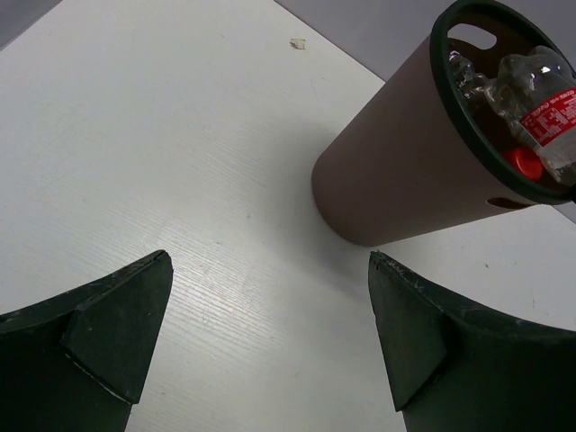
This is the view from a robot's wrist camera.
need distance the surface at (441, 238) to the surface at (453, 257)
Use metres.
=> Measured in 3D, the distance from the surface at (441, 238) to the surface at (453, 257) is 0.04 metres.
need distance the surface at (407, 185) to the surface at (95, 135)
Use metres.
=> Measured in 3D, the distance from the surface at (407, 185) to the surface at (95, 135) is 0.33 metres.
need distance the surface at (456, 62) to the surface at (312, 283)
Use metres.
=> Measured in 3D, the distance from the surface at (456, 62) to the surface at (312, 283) is 0.28 metres.
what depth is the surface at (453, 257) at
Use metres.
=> From the lens, the surface at (453, 257) is about 0.55 metres away.
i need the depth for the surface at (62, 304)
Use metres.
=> From the viewpoint of this photo, the surface at (62, 304) is 0.09 metres away.
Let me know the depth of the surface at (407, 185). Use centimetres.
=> In this image, the depth of the surface at (407, 185) is roughly 33 centimetres.
